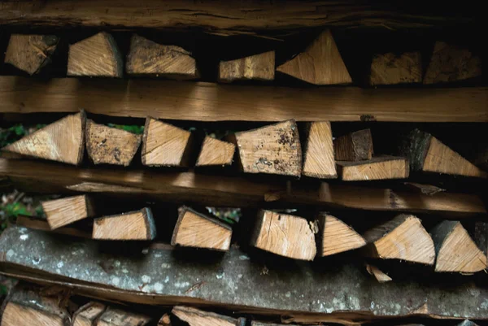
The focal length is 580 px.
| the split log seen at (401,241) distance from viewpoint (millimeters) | 991 |
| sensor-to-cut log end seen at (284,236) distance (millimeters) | 976 |
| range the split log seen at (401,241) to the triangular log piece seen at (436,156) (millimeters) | 156 |
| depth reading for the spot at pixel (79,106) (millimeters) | 1028 |
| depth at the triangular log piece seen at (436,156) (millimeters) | 990 |
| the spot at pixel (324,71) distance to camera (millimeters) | 982 |
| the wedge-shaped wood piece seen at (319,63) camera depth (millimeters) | 981 |
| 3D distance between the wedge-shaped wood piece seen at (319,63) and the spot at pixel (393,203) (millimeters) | 281 |
